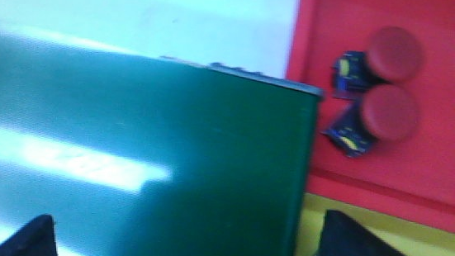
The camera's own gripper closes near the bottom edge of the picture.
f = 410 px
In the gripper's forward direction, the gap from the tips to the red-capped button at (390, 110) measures 16 cm.
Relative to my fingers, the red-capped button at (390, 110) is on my right.
